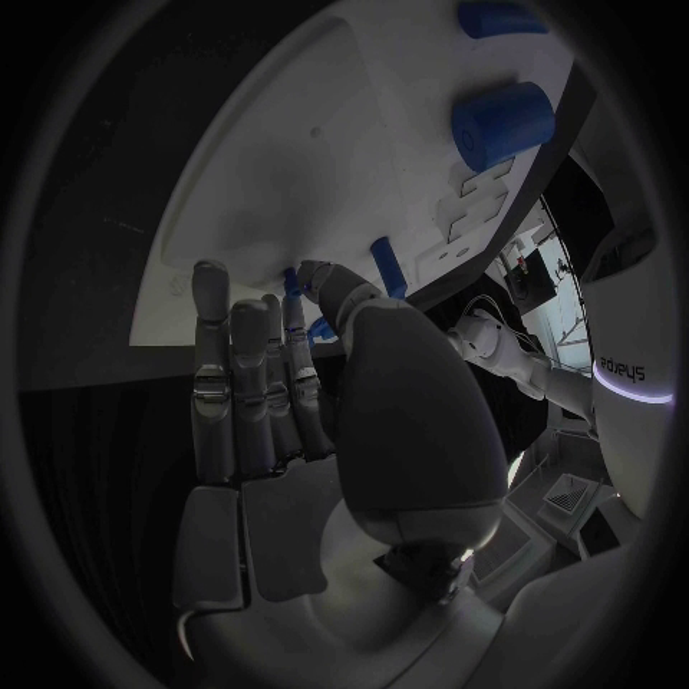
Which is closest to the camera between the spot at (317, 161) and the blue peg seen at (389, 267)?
spot at (317, 161)
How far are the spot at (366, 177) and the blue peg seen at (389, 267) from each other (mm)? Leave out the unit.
62
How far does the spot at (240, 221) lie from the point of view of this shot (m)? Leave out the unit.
0.074
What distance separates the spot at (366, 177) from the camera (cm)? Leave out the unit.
8.4
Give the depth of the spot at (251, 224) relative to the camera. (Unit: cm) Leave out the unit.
7.9
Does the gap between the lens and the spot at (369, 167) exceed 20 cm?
No
